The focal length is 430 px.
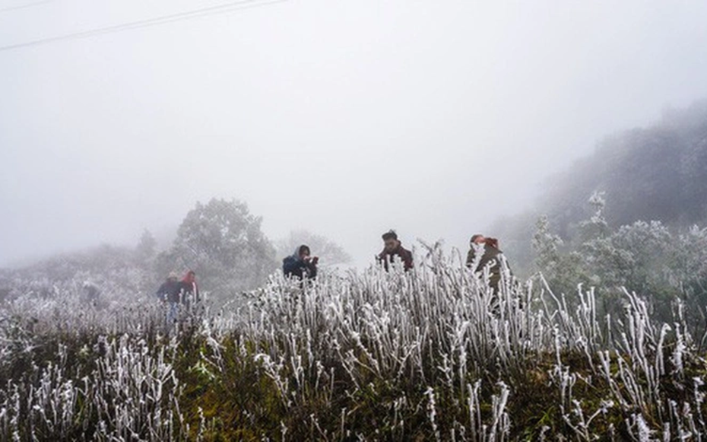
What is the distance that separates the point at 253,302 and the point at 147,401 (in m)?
1.21

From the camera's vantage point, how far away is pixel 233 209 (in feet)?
86.0

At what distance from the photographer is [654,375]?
1694 millimetres

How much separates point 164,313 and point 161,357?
277 centimetres

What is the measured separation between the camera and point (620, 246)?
1697 centimetres

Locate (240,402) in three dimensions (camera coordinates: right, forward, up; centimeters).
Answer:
(-63, 240, -101)

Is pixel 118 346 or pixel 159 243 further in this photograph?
pixel 159 243

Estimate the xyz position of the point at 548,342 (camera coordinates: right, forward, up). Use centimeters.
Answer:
(116, 256, -72)

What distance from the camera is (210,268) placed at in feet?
79.3

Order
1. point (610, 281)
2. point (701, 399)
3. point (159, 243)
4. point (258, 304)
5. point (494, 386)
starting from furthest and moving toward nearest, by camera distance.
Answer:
point (159, 243) > point (610, 281) > point (258, 304) > point (494, 386) > point (701, 399)

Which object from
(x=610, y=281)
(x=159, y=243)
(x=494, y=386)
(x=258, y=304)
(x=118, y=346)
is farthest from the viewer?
(x=159, y=243)

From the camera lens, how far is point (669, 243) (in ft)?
60.0

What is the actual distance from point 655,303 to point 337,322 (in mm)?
15142

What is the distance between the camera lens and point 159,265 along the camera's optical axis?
83.0ft

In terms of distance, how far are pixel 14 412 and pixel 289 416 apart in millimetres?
2059

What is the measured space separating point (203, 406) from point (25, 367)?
9.98ft

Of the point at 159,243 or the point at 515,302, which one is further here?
the point at 159,243

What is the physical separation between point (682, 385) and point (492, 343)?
83 cm

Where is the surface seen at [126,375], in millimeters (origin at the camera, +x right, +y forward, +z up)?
(-1175, 2240, -799)

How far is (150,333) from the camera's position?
4176 mm

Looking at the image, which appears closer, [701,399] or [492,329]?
[701,399]

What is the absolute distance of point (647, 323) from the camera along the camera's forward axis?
67.7 inches

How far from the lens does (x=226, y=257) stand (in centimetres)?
2508
